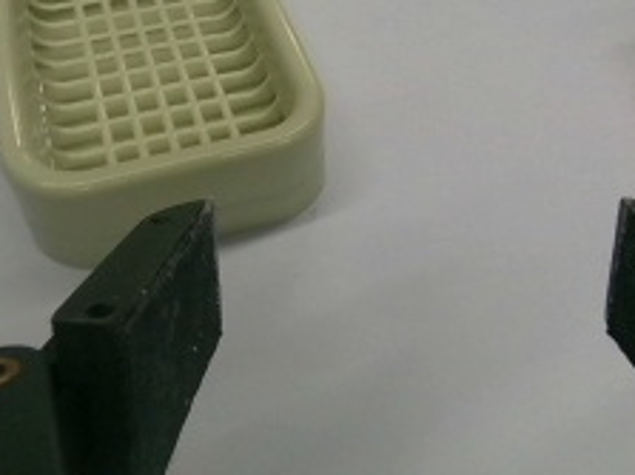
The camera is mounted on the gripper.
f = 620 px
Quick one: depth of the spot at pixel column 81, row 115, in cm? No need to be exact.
Around 18 cm.
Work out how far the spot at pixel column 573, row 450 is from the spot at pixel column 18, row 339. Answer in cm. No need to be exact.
Around 14 cm.
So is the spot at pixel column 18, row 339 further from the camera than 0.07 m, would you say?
Yes.
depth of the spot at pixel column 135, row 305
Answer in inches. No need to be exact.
Around 3 in.
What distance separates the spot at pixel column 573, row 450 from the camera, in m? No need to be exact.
Around 0.15 m.
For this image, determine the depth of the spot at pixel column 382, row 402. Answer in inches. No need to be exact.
Around 6 in.
